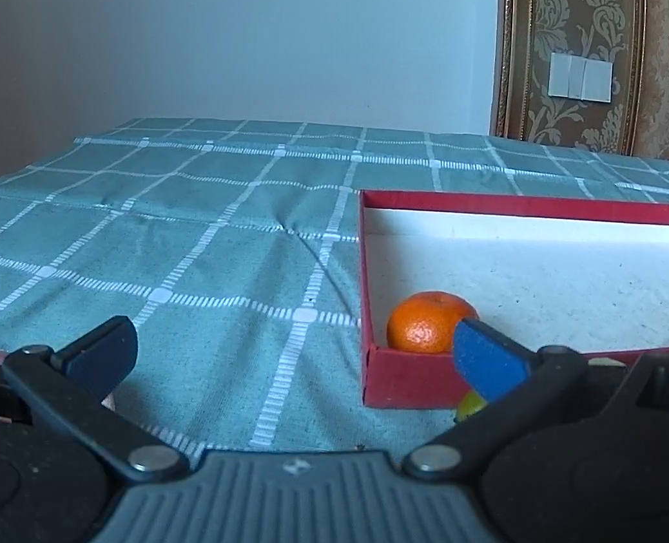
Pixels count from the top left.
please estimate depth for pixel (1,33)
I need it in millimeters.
710 millimeters
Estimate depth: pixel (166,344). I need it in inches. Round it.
9 inches
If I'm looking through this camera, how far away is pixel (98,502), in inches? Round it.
2 inches
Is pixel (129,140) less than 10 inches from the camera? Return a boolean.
False
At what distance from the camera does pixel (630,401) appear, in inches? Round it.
3 inches
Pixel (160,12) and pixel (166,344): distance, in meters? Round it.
0.77 meters
